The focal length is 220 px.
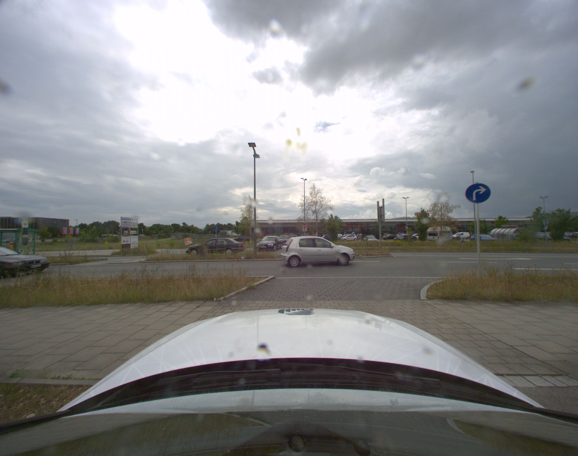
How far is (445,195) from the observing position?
668 cm

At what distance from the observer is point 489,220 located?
251 ft

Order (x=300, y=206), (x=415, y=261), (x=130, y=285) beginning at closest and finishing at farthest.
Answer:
(x=130, y=285) < (x=415, y=261) < (x=300, y=206)

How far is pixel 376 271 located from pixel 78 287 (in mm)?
9949

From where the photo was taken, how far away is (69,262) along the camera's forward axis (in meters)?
12.6

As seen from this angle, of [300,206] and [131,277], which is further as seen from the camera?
[300,206]

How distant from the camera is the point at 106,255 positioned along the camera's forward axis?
62.4 ft

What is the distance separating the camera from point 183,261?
12712mm

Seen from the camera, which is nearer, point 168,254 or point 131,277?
point 131,277

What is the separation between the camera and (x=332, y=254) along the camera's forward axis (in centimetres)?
1090

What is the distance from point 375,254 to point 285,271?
7.38 meters

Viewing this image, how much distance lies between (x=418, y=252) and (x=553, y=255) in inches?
328

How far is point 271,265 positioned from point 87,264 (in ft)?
36.6

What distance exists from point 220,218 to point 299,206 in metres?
9.86

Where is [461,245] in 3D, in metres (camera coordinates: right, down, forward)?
(15.63, 1.76, 20.06)

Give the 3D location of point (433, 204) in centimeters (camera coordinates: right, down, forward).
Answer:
(1666, -257, 2562)

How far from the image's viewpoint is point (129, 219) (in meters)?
20.8

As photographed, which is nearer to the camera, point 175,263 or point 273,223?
point 175,263

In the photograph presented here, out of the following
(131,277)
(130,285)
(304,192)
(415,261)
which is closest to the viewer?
(130,285)

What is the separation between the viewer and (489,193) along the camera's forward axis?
6268mm

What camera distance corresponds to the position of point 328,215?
88.1 feet

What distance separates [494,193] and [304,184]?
2892cm

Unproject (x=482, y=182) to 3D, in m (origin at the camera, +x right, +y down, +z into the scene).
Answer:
(5.79, -1.34, 6.61)
